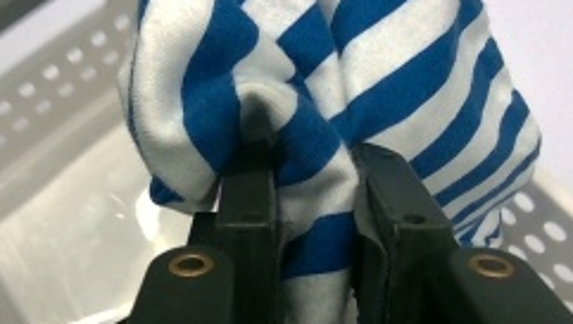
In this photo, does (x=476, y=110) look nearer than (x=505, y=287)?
No

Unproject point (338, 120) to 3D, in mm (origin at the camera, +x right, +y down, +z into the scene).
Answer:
(11, -8, 108)

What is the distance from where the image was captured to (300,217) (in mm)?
97

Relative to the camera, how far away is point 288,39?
0.104m

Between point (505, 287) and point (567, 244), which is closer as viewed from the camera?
point (505, 287)

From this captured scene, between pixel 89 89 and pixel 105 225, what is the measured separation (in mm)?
75

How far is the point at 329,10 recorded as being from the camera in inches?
4.25

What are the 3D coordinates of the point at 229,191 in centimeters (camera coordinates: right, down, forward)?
(-1.0, 0.5, 8.7)

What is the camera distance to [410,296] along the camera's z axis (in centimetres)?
7.9

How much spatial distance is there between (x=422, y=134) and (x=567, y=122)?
0.210 m

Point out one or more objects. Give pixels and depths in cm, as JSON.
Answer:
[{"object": "striped cloth", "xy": [388, 63], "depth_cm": 10.5}]

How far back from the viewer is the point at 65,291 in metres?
0.255

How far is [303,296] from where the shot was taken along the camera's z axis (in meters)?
0.093

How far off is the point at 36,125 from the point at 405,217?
24.8 centimetres

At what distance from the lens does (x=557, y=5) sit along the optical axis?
0.311 meters

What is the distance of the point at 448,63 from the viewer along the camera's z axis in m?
0.108

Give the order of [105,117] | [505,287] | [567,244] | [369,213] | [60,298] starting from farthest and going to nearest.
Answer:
[105,117] → [60,298] → [567,244] → [369,213] → [505,287]

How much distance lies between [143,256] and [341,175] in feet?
0.621
